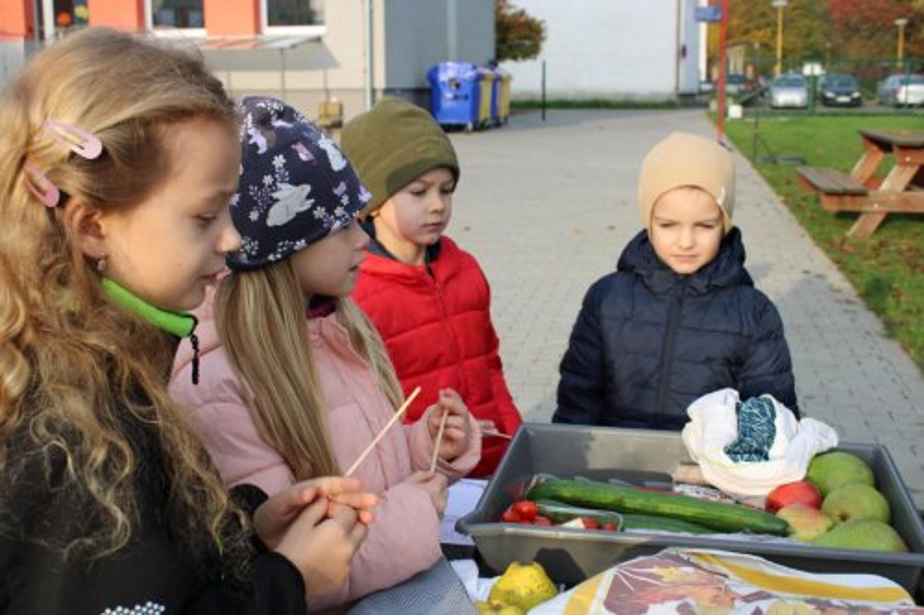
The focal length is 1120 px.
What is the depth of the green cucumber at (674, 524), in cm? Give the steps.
Edges: (621, 526), (715, 531)
True span ≈ 18.4 cm
Apparent span = sqrt((715 - 621)^2 + (531 - 526)^2) = 94 px
Distance = focal length * true span / apparent span = 1120 * 18.4 / 94 = 219.2 cm
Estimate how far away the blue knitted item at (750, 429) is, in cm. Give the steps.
Edges: (761, 395), (745, 462)
True span ≈ 15.2 cm
Apparent span = sqrt((761 - 745)^2 + (462 - 395)^2) = 69 px
Distance = focal length * true span / apparent span = 1120 * 15.2 / 69 = 246.7 cm
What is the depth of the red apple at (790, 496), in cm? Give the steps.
Edges: (765, 501), (821, 496)
True span ≈ 12.0 cm
Apparent span = sqrt((821 - 765)^2 + (501 - 496)^2) = 56 px
Distance = focal length * true span / apparent span = 1120 * 12.0 / 56 = 240.0 cm
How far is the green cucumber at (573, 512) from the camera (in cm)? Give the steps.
Edges: (539, 509), (623, 523)
True span ≈ 17.0 cm
Apparent span = sqrt((623 - 539)^2 + (523 - 509)^2) = 85 px
Distance = focal length * true span / apparent span = 1120 * 17.0 / 85 = 224.0 cm
